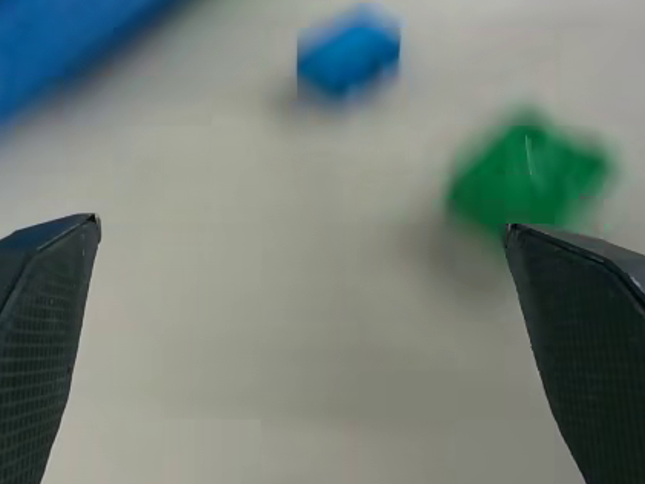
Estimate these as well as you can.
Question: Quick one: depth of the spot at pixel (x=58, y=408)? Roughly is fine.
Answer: Close to 3 inches.

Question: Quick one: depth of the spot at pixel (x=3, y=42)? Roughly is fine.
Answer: Close to 7 inches.

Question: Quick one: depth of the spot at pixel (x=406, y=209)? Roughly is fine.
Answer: Close to 7 inches.

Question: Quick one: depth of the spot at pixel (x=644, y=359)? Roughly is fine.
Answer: Close to 3 inches.

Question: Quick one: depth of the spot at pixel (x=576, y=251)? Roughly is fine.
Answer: Close to 3 inches.

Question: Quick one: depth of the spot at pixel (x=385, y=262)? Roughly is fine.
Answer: Close to 6 inches.

